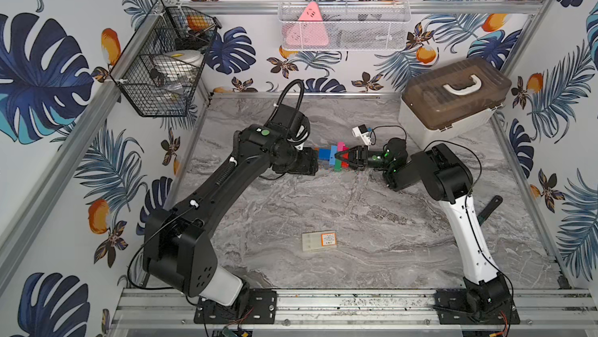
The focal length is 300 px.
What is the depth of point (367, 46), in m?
0.930
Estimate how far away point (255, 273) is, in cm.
81.9
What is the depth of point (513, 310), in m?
0.756
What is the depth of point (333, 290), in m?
0.796
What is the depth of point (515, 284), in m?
0.806
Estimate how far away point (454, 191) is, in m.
0.674
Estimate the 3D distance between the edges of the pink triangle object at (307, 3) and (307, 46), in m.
0.127
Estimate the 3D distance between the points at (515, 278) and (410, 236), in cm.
29.0
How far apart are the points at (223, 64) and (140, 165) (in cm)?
48.7
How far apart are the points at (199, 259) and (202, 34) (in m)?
0.740
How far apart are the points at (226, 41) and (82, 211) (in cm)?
66.9
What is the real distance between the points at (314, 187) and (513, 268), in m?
0.610
